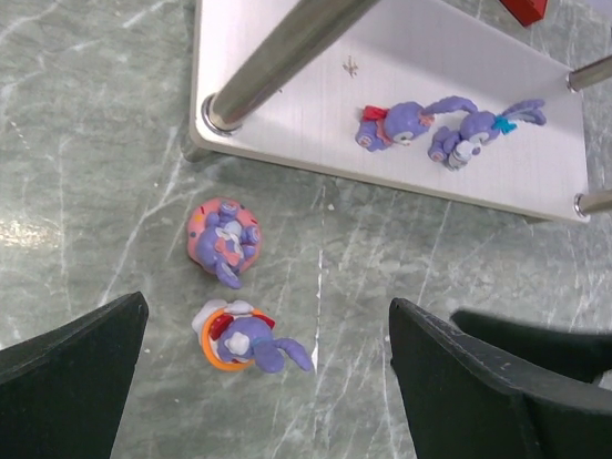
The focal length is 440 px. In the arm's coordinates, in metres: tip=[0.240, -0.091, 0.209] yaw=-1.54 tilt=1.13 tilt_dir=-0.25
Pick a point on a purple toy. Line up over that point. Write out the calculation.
Purple toy: pixel (455, 148)
Where the gripper would land: (137, 314)
Gap right in the image: about 0.237 m
Gap up in the image: about 0.148 m
Image right, in the arm's axes = (cos(yaw), sin(yaw)) = (cos(-1.54), sin(-1.54)) = (0.031, -1.000)
Image up, in the arm's axes = (-sin(yaw), cos(yaw)) = (1.000, 0.031)
Move = gap right * image right + gap up * image up = 0.237 * (0.031, -1.000) + 0.148 * (1.000, 0.031) = (0.155, -0.232) m
Goal = tip + move = (0.240, -0.091) + (0.155, -0.232) = (0.395, -0.323) m
Distance to move = sqrt(0.155^2 + (-0.232)^2) = 0.279 m
Lined up before the move (within 0.02 m)? 0.279 >= 0.02, so no
